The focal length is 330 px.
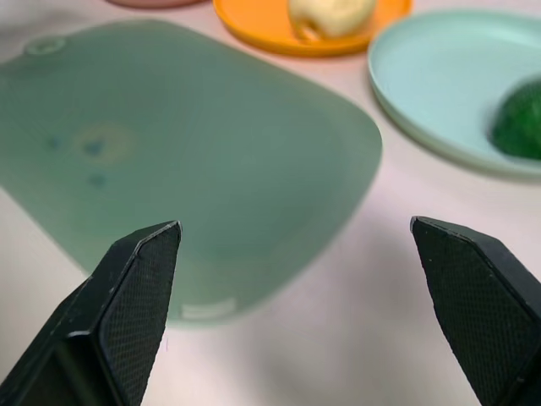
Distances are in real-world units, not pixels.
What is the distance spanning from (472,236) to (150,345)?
3.07 inches

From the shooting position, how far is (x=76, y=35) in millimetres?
322

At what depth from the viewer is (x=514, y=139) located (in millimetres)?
199

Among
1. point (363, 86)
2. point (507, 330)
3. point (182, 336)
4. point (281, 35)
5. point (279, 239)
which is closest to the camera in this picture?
point (507, 330)

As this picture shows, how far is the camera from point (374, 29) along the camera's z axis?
0.295 meters

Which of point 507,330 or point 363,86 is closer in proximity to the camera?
point 507,330

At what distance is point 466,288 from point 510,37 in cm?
30.6

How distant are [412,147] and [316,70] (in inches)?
4.19

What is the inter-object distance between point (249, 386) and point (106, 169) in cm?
15.9

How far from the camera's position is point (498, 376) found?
65 mm

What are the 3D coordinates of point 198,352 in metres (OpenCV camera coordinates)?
(-0.031, 0.066, 0.148)

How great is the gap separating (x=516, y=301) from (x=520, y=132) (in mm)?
181

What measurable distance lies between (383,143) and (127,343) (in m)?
0.199

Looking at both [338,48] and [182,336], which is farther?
[338,48]

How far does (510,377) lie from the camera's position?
0.202 ft

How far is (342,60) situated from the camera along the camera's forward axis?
27.9 centimetres

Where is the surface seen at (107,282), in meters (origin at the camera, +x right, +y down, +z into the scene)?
(-0.030, 0.015, 0.063)

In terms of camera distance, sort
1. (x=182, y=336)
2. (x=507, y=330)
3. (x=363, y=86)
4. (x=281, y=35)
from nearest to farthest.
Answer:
(x=507, y=330) < (x=182, y=336) < (x=363, y=86) < (x=281, y=35)

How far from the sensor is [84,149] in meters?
0.228

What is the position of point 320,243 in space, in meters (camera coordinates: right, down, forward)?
(0.029, 0.021, 0.178)

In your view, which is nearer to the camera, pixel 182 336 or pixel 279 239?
pixel 182 336

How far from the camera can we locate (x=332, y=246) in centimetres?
17.7

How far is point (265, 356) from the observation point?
147 mm
